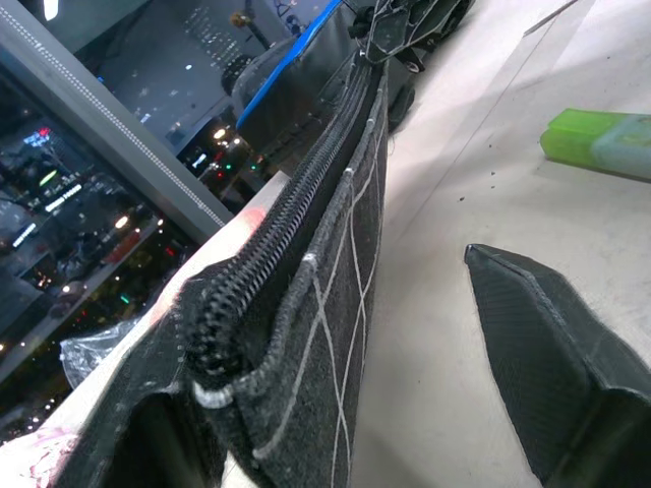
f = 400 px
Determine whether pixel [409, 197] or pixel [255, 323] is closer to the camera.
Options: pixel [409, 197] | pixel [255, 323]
pixel [255, 323]
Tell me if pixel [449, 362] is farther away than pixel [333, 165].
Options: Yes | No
Yes
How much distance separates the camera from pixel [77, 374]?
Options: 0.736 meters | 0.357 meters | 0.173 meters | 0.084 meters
0.736 meters
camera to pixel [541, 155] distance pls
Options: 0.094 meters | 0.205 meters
0.205 meters
